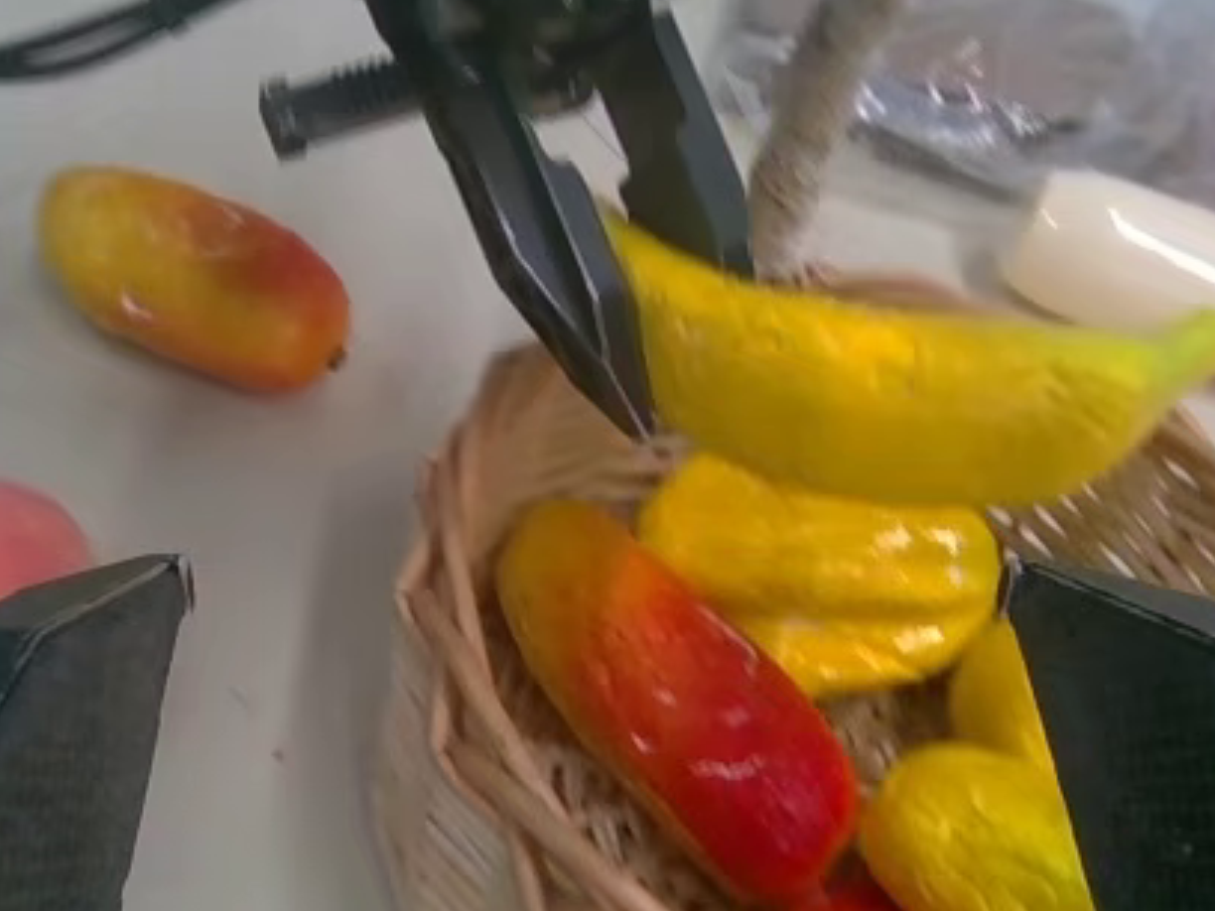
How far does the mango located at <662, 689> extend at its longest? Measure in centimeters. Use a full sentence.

The real-world length of the mango located at <662, 689> comes to approximately 10.2 centimeters.

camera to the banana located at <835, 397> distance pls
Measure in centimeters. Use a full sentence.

Looking through the camera, the banana located at <835, 397> is about 18.4 centimeters away.

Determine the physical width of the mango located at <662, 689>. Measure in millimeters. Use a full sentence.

To fit around the mango located at <662, 689>, the fingers should spread 41 millimeters.

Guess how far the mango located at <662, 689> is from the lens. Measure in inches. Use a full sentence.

The mango located at <662, 689> lies at roughly 10.1 inches from the camera.

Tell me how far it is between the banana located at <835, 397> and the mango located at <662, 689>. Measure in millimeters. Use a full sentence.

From the banana located at <835, 397> to the mango located at <662, 689> it is 95 millimeters.

